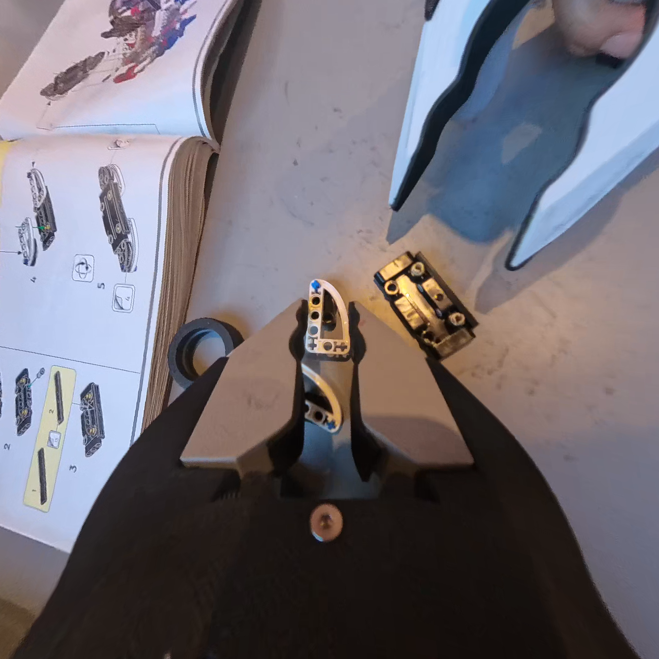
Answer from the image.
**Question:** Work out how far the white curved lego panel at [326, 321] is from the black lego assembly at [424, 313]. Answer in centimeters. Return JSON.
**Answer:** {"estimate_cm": 5.2}

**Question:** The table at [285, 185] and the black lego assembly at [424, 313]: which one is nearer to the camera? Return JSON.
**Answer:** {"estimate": "black lego assembly"}

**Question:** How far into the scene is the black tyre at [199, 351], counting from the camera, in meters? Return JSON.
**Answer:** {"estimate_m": 0.172}

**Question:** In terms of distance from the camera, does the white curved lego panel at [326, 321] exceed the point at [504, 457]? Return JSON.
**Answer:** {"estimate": true}

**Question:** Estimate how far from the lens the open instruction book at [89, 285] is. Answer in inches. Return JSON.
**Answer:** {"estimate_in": 6.6}

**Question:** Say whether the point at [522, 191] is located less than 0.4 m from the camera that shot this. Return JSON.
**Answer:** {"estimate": true}

